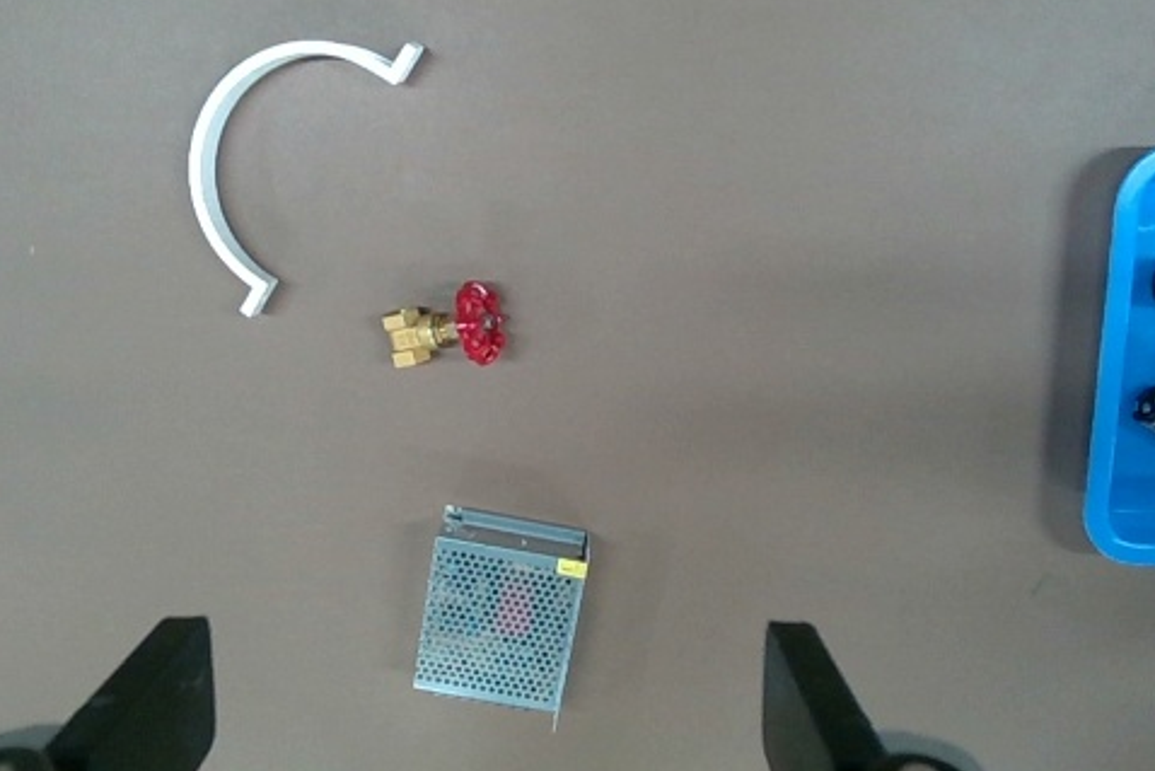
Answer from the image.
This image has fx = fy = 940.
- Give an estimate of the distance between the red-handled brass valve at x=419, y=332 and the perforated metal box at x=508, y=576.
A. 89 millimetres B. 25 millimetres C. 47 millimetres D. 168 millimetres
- D
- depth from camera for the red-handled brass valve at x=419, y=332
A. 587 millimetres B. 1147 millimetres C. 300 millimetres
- A
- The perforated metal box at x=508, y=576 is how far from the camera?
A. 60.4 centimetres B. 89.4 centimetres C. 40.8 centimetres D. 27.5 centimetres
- A
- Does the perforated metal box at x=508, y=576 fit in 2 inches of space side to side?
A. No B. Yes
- A
